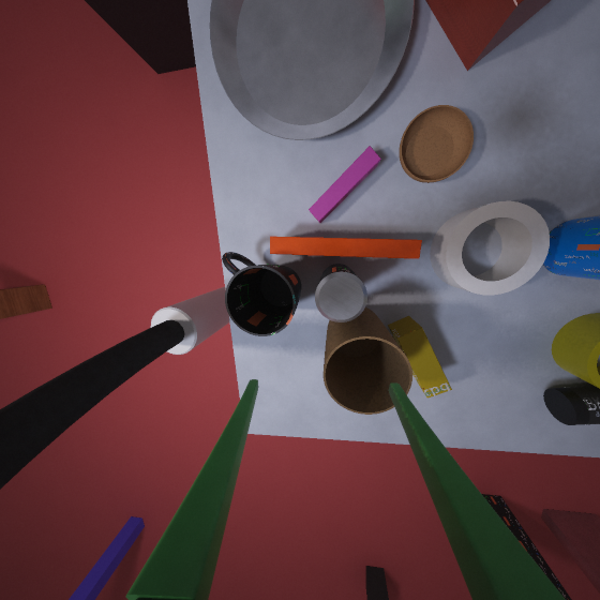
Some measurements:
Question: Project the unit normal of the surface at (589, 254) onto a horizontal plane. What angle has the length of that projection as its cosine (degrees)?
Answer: 0

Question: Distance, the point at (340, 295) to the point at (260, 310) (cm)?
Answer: 15

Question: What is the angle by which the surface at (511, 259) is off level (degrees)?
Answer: 90

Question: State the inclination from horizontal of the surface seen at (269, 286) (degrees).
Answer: 0

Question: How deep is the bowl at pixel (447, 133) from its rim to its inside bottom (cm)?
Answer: 2

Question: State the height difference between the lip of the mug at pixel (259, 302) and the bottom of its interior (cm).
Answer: 11

